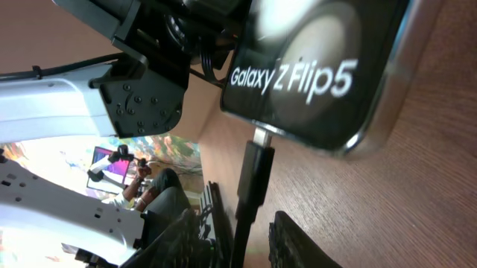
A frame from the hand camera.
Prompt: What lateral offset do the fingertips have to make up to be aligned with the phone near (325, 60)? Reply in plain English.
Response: Roughly 0.7 inches to the right.

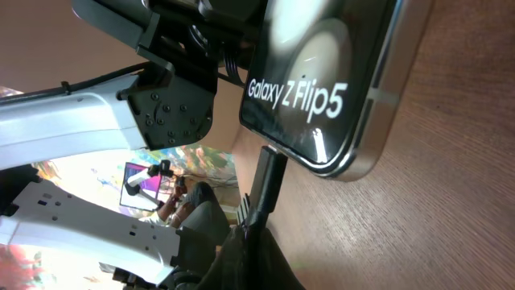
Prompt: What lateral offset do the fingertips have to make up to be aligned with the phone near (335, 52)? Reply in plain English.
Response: Roughly 0.6 inches to the right.

